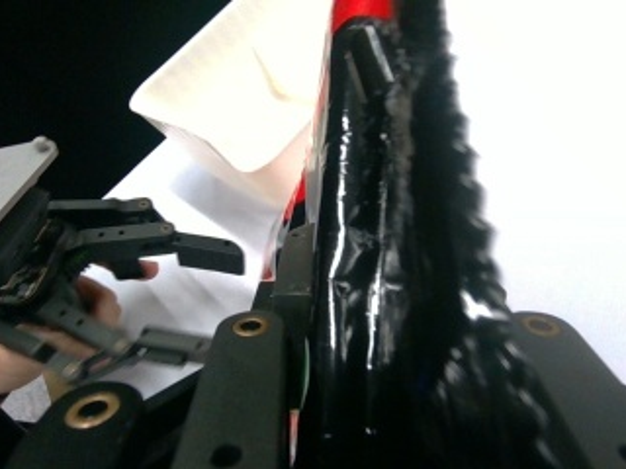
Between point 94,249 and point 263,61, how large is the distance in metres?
0.240

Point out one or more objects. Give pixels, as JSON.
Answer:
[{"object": "pouch", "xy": [378, 196]}]

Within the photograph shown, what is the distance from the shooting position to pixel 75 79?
109.9cm

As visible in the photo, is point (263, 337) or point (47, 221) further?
point (47, 221)

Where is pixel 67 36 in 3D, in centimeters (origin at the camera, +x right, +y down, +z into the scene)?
(-59.5, -48.3, 105.1)

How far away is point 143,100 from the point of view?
340mm

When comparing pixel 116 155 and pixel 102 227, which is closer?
pixel 102 227

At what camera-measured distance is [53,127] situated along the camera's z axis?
1.114 metres

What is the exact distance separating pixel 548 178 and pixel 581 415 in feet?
0.683

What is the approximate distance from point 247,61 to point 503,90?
0.726 feet

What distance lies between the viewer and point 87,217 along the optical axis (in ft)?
0.786

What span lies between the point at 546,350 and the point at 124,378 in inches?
11.56

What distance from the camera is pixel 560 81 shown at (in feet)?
0.866

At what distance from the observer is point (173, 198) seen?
15.43 inches

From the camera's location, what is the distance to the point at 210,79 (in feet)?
1.208

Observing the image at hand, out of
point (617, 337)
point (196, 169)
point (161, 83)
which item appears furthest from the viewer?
point (196, 169)

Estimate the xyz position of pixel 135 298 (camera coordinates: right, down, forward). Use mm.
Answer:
(-137, 49, 335)

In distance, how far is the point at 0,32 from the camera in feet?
3.183
